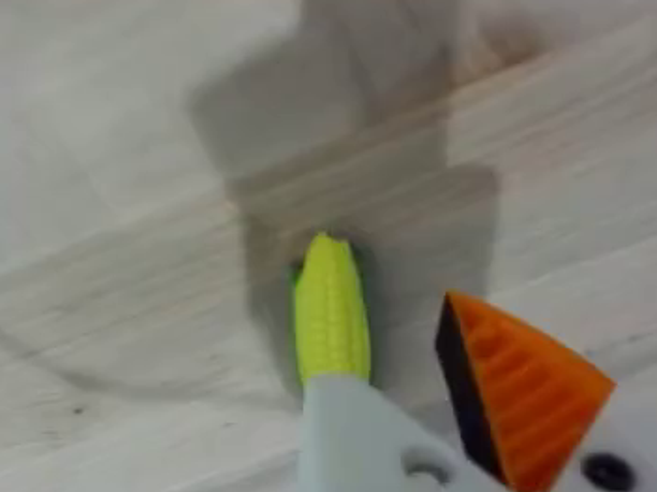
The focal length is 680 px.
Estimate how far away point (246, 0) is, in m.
0.27
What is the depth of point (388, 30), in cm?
27.6
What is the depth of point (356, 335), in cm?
29.4
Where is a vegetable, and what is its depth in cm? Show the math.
Location: (332, 311)
Opposite edges: (292, 310), (366, 306)
Span in the image = √((366 − 292)² + (310 − 306)²) = 74 px
Actual span ≈ 3.3 cm
Distance from the camera = focal length × actual span ÷ span in the image = 680 × 3.3 ÷ 74 = 30.3 cm
